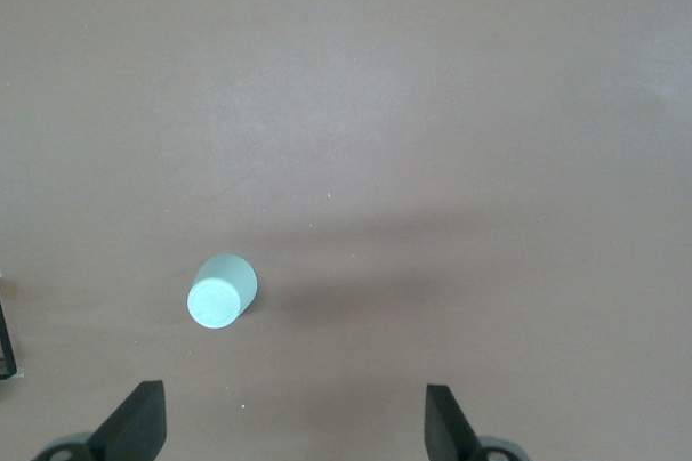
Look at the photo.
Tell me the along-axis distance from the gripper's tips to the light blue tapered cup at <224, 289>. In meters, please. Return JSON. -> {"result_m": 0.302}
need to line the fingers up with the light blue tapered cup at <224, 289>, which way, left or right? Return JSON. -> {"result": "left"}
